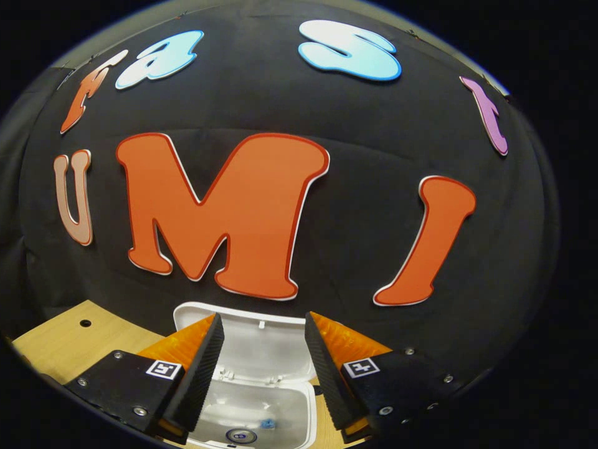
Query: Between pixel (x=308, y=276) and pixel (x=405, y=176), which is nearer the lens? Reply in plain English.
Result: In this photo, of pixel (x=405, y=176) and pixel (x=308, y=276), the one closer to the camera is pixel (x=405, y=176).
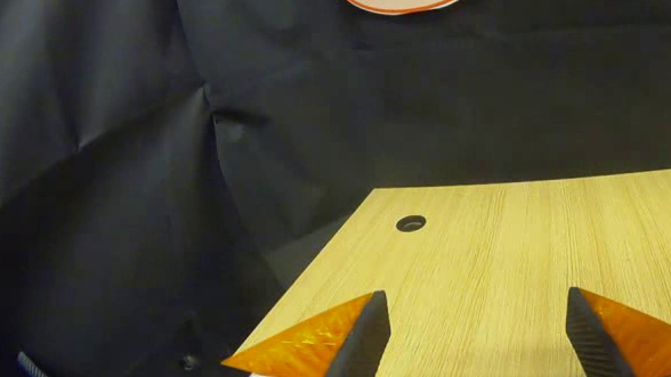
Query: Between pixel (x=183, y=65) and pixel (x=655, y=79), which is nearer the lens? Reply in plain English.
Result: In this photo, of pixel (x=655, y=79) and pixel (x=183, y=65), the one closer to the camera is pixel (x=655, y=79).
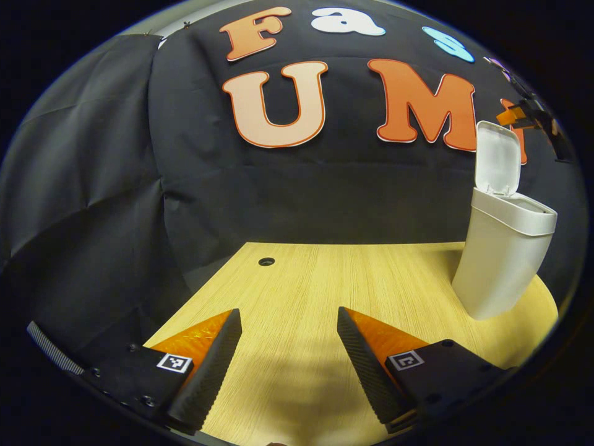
Query: Between pixel (x=320, y=233) and pixel (x=401, y=105), which is nearer the lens? Reply in plain English.
Result: In this photo, of pixel (x=401, y=105) and pixel (x=320, y=233), the one closer to the camera is pixel (x=401, y=105).
